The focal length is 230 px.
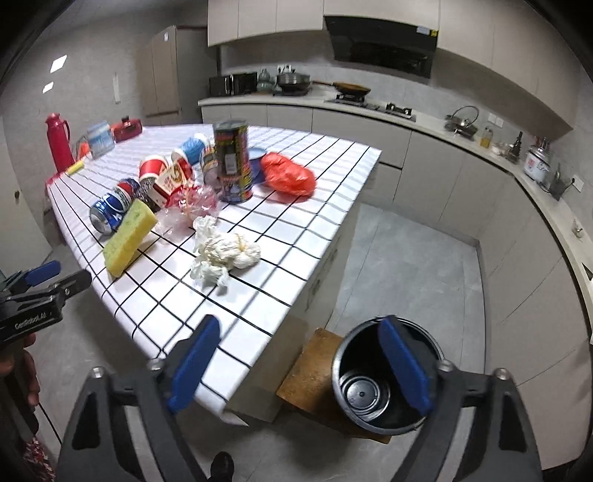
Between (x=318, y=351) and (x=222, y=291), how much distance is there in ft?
1.56

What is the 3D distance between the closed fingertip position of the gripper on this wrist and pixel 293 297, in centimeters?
11.0

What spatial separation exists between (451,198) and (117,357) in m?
2.51

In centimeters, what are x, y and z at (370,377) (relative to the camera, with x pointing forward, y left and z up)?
(55.5, -20.5, -34.9)

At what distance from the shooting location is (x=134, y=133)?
0.79m

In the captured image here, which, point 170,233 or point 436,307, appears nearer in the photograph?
point 170,233

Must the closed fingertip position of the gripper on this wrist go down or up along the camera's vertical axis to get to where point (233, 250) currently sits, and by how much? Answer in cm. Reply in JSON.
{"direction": "up", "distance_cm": 4.2}

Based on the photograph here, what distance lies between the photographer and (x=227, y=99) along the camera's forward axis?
1796mm

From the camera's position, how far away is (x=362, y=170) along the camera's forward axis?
46.5 cm

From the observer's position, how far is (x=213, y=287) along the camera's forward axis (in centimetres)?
24.1

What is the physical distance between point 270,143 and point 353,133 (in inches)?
49.25

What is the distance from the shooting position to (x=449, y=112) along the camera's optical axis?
1.40 metres

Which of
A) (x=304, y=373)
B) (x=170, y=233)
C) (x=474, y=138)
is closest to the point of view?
(x=170, y=233)

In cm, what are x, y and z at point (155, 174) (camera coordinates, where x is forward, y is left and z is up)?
(35.3, 27.4, 15.4)

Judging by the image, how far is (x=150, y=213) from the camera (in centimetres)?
24.4

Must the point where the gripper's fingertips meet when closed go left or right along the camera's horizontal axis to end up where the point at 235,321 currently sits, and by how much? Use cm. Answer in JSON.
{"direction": "left", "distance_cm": 6.3}

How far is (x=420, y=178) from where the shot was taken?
150.1cm

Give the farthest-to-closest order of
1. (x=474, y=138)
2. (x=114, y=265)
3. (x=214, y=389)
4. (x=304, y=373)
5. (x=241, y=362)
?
(x=474, y=138), (x=304, y=373), (x=114, y=265), (x=241, y=362), (x=214, y=389)

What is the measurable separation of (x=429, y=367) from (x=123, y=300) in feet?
0.99

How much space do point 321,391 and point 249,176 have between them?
21.70 inches

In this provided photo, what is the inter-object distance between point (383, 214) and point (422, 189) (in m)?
0.41

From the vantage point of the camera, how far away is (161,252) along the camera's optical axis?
0.899 feet

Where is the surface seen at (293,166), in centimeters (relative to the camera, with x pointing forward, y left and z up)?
(35.1, 0.8, 14.4)

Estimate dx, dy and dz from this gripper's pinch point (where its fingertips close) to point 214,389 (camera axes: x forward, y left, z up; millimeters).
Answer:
(32, 74, -80)

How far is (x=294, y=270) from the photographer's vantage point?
0.864 feet

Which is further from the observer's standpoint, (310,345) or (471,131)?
(471,131)

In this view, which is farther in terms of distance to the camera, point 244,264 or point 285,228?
point 285,228
